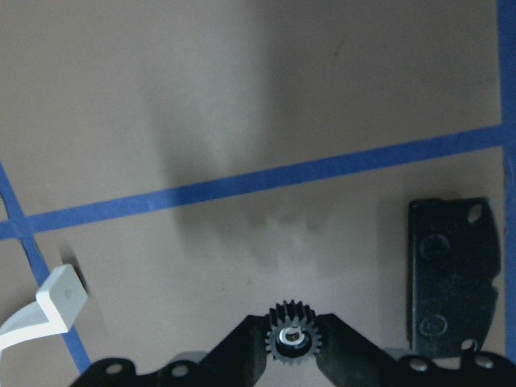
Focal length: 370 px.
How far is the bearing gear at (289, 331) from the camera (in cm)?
13.3
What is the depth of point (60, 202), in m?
0.186
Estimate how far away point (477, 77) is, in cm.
15.8
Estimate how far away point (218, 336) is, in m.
0.209
